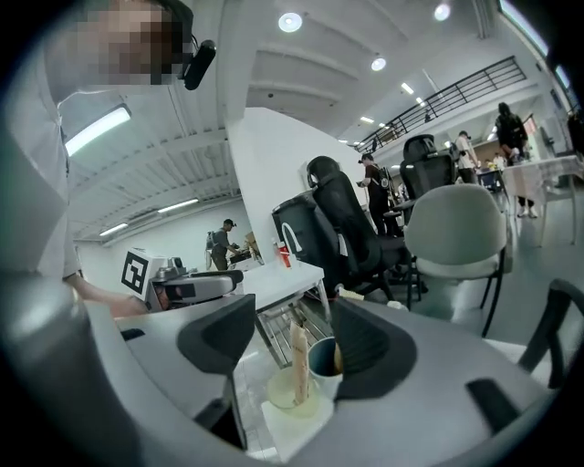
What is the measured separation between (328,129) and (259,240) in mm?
6888

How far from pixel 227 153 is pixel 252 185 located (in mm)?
1531

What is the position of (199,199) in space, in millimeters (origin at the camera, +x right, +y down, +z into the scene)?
(-2849, -958, 3700)

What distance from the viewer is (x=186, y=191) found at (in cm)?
306.5

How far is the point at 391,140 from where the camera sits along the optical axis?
3990 mm

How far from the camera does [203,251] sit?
3.83 m

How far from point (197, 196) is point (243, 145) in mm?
3037

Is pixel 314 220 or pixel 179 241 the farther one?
pixel 179 241

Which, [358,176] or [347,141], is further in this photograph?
[347,141]

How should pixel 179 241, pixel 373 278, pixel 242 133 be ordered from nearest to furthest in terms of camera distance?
pixel 373 278 < pixel 242 133 < pixel 179 241

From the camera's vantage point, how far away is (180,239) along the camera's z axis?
11.790 ft

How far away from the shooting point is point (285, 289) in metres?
0.70

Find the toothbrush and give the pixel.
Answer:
(298, 360)

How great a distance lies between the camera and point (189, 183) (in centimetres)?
286.6

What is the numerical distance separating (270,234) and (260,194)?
0.48 metres

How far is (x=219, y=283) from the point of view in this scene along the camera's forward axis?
0.17 meters

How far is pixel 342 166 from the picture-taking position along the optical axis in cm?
301.4

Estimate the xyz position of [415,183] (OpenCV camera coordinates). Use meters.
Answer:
(0.846, -0.322, 0.733)
